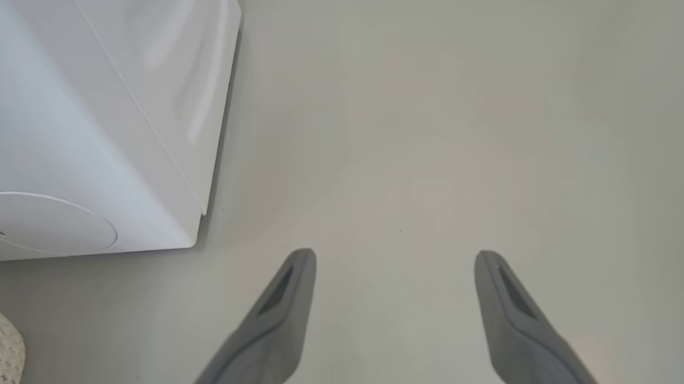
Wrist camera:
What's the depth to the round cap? about 365 mm
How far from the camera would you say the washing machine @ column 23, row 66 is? about 243 mm
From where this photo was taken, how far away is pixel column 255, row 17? about 706 mm
